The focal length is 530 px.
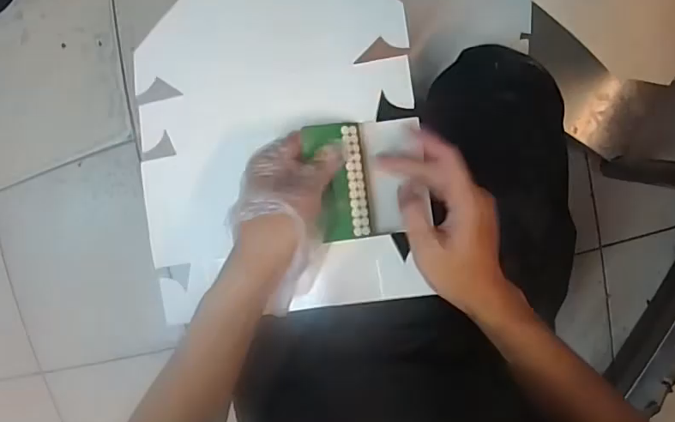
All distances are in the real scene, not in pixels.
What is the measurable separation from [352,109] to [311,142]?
5.5 centimetres

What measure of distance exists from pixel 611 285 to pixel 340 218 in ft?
2.227

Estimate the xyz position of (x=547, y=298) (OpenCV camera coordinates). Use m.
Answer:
(0.230, 0.096, 0.542)

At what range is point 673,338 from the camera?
734mm

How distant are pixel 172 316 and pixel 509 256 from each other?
35.6 centimetres

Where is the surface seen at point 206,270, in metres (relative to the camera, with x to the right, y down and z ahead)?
(-0.129, 0.057, 0.505)

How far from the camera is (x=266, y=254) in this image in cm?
41.4

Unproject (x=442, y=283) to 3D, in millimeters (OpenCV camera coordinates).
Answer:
(84, 58, 415)

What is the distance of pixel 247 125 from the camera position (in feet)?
1.648

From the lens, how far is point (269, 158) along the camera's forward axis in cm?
44.2

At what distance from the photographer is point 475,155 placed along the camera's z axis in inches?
21.95

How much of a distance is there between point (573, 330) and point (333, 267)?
0.644 m

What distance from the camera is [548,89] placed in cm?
59.6

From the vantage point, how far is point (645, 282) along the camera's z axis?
883 millimetres

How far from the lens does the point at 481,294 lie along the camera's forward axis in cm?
41.1

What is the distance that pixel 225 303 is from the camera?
404 mm

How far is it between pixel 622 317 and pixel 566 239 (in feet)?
1.552
